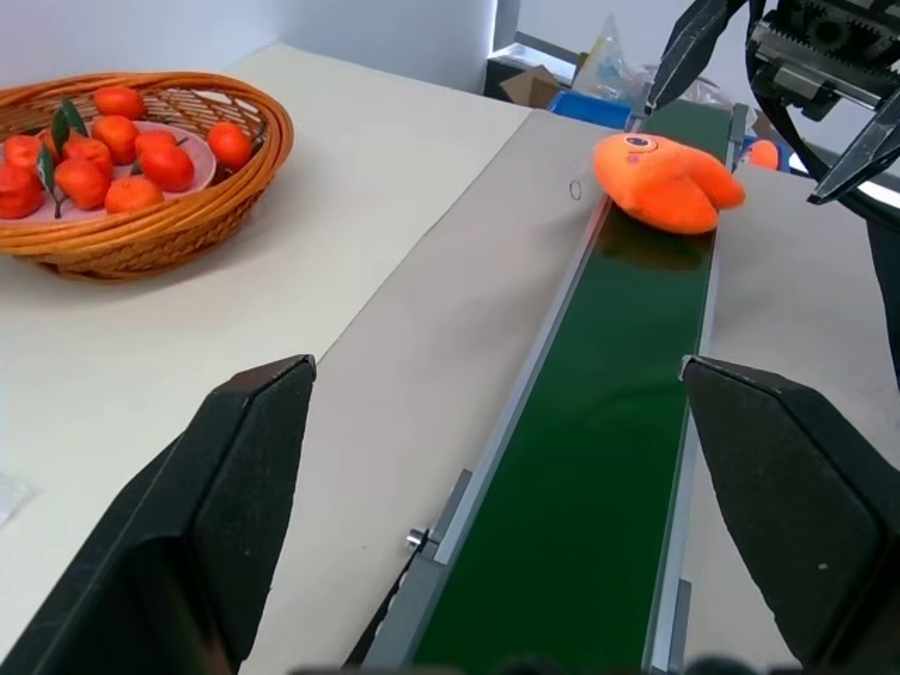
I'd like the real length of the toy, please. Use centimeters. A rough figure will do. Don't use digits. ten centimetres
Farther one, the toy or the belt? the toy
